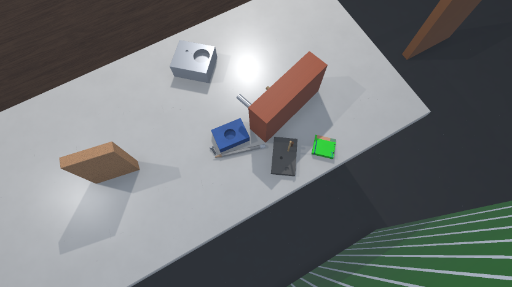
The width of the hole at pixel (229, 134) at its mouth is 1 inch.
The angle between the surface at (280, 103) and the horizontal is 0°.
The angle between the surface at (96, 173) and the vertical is 0°.
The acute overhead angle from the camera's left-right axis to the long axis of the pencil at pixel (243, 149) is 13°.
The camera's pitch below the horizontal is 70°.
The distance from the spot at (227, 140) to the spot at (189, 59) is 10 inches.
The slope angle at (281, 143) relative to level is 0°.
